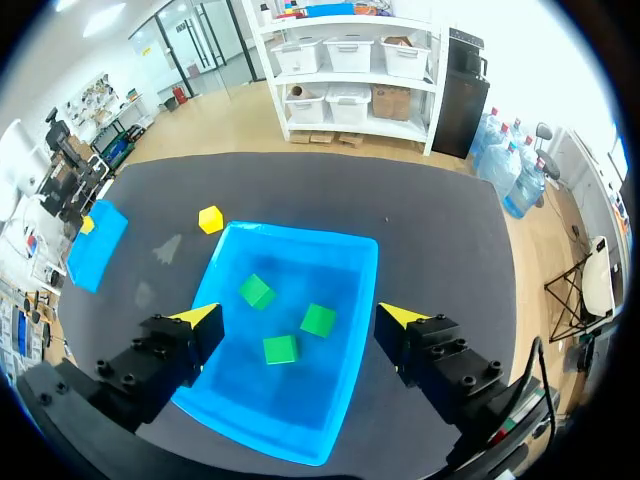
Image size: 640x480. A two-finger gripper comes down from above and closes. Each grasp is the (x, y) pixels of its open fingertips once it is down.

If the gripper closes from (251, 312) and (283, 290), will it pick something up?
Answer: Yes

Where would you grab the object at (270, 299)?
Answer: [[254, 322], [275, 272]]

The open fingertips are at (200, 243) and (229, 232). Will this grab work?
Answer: No

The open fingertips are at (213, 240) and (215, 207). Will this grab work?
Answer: Yes

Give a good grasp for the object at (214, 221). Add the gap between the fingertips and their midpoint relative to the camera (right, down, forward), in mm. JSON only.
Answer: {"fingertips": [[200, 228], [229, 218]], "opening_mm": 59, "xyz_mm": [-156, -17, 331]}

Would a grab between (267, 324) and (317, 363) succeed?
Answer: Yes

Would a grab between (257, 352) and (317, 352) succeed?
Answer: Yes

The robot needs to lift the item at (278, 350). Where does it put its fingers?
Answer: [[285, 325], [285, 374]]

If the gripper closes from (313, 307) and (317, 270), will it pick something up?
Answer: No

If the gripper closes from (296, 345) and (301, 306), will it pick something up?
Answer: No

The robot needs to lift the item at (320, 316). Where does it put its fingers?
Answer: [[317, 342], [321, 303]]

